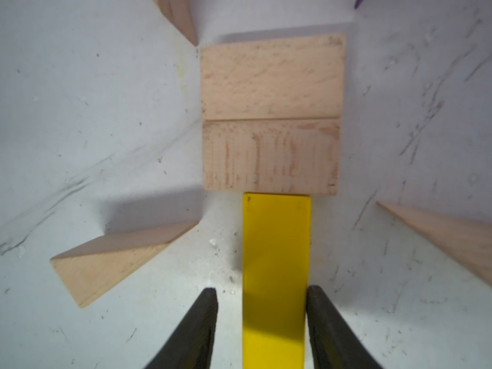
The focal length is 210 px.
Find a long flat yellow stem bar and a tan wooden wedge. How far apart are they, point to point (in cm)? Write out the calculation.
Long flat yellow stem bar: pixel (275, 255), depth ≈ 9.0 cm
Tan wooden wedge: pixel (111, 259), depth ≈ 9.2 cm
Difference in the image plane ≈ 7.3 cm
Depth difference = 9.2 − 9.0 = 0.2 cm
Straight-line distance = √(difference in the image plane² + depth difference²) = √(7.3² + 0.2²) = 7.3 cm
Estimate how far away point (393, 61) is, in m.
0.089
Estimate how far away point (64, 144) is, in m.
0.124
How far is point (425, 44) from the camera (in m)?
0.087
